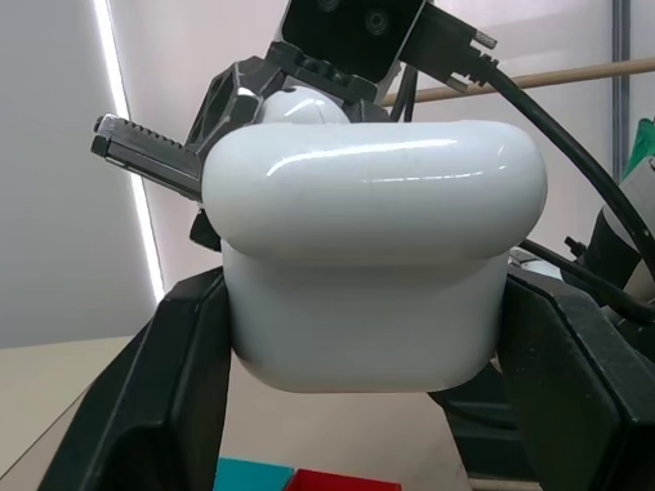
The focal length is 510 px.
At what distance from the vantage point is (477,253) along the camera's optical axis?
0.253 ft

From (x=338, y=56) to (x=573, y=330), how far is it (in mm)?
140

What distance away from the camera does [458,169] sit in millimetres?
73

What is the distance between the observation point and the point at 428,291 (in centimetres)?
8.6

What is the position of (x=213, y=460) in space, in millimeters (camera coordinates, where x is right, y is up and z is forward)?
(-18, -34, 78)

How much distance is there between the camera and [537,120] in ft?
0.65

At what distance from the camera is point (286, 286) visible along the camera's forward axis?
85 mm

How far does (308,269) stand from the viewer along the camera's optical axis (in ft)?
0.28

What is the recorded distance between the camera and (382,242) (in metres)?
0.07

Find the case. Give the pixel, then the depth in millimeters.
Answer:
(371, 255), 78 millimeters

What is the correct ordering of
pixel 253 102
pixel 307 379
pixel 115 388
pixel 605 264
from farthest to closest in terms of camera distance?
1. pixel 605 264
2. pixel 253 102
3. pixel 307 379
4. pixel 115 388

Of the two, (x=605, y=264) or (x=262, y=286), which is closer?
(x=262, y=286)

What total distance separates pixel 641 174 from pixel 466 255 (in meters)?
0.25

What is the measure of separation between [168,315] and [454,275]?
0.152 ft

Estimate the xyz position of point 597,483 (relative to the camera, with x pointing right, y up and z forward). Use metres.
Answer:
(0.034, -0.030, 0.064)

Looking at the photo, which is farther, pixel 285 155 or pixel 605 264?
pixel 605 264

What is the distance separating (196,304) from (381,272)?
30mm

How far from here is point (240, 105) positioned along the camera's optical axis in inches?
5.63
